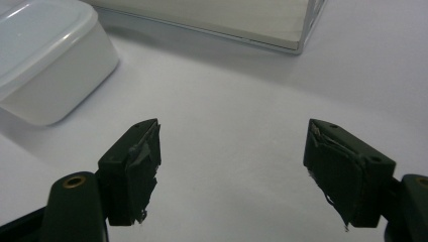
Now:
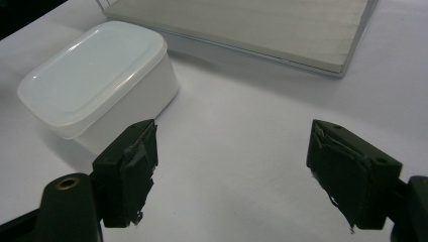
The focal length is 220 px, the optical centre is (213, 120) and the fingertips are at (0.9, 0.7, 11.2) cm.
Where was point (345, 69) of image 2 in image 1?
[302, 45]
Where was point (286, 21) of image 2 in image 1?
out of view
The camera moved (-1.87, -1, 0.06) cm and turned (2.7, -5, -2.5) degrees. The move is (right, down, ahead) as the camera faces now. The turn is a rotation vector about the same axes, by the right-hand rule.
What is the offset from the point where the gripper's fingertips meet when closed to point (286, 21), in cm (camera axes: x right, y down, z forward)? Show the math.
In image 1: out of view, so can't triangulate
Estimated depth ≈ 26.3 cm
Right of the camera = (x - centre x) * depth / focal length = (286 - 213) * 26.3 / 220 = 8.7 cm
Down from the camera = (y - centre y) * depth / focal length = (21 - 120) * 26.3 / 220 = -11.8 cm
Offset = (right, down, depth) - fingertips = (8.7, -11.8, 26.3) - (0.9, 0.7, 11.2) = (7.8, -12.5, 15.1) cm
If I closed now, would that point be between the fingertips? no
